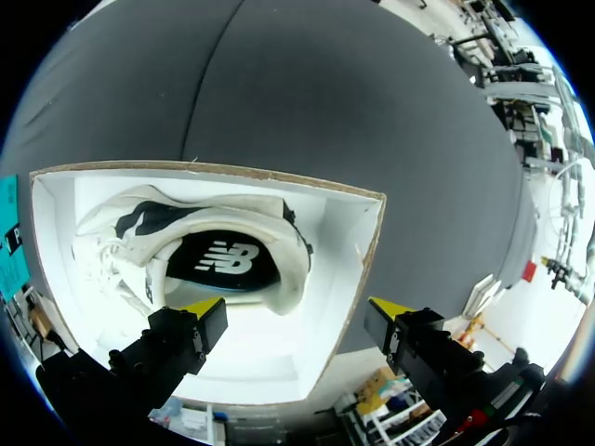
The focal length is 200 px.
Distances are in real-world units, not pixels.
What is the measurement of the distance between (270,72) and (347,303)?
254mm

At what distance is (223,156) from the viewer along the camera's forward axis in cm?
19.0

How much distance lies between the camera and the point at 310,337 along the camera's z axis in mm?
229

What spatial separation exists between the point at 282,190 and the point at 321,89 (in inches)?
5.24

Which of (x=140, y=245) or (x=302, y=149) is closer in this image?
(x=140, y=245)

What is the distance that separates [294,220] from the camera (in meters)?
0.221

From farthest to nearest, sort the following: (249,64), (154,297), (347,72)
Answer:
(347,72) → (249,64) → (154,297)

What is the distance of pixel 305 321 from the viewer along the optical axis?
0.834 feet

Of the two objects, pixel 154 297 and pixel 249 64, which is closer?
pixel 154 297

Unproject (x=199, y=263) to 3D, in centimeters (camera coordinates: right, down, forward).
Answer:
(-9.2, 3.3, 16.5)

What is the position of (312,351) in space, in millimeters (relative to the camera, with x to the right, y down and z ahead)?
(19, 157, 214)

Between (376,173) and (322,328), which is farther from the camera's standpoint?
(376,173)

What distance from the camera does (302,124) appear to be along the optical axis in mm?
199

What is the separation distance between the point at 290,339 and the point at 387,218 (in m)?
0.238

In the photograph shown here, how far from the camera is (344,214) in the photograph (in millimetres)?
180

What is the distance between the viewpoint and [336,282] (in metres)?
0.184

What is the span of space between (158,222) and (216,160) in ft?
0.319

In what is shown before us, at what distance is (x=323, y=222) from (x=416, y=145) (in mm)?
191

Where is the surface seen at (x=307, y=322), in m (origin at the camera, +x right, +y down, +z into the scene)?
(0.013, 0.130, 0.248)

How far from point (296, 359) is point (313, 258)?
0.578ft

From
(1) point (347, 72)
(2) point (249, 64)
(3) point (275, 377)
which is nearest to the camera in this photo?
(2) point (249, 64)

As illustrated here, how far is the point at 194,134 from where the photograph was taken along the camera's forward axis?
17.4 cm

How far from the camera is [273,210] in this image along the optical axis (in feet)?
0.667
